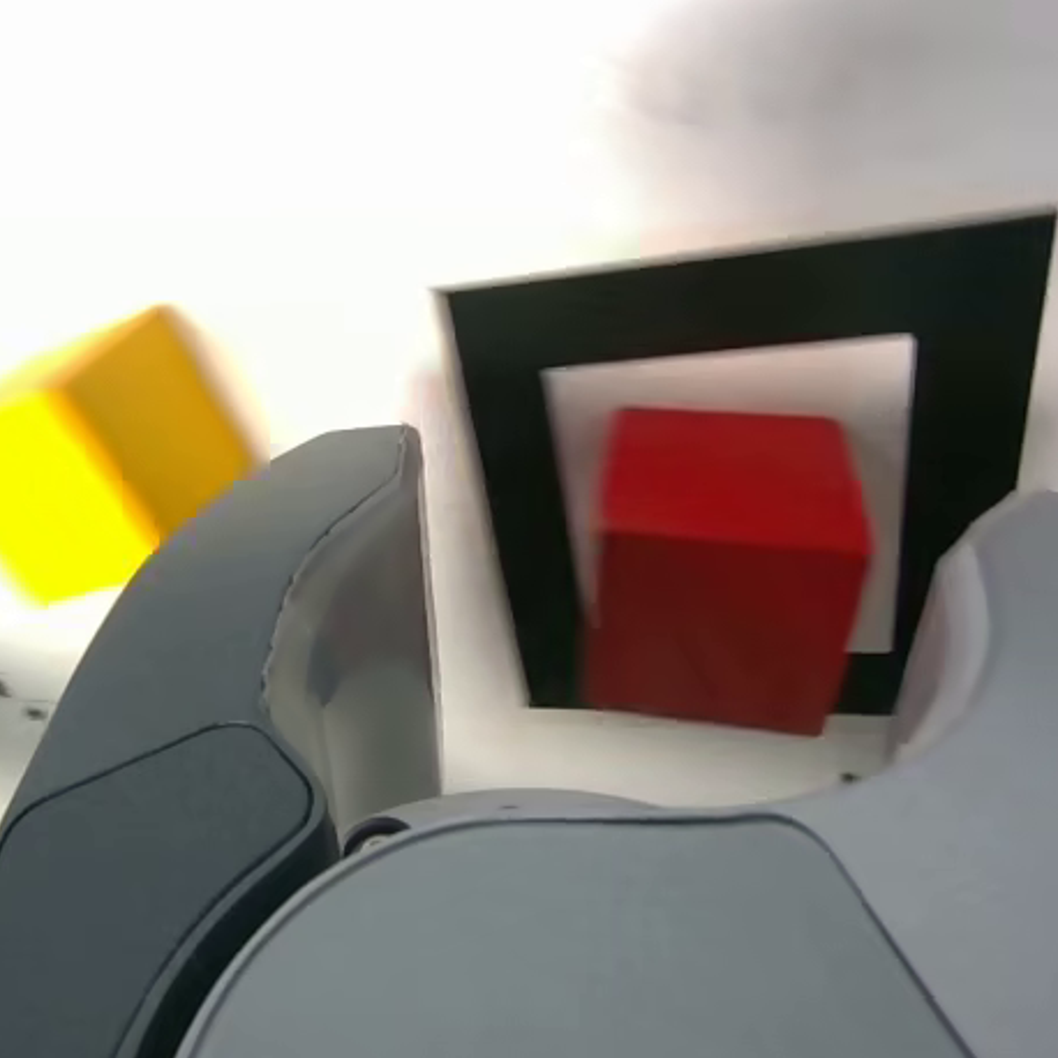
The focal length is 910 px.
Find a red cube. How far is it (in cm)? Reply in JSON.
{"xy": [733, 530], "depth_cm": 13.6}
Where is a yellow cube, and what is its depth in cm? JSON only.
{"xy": [86, 458], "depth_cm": 15.6}
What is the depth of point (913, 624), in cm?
17.9
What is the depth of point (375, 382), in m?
0.180
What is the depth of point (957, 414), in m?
0.154
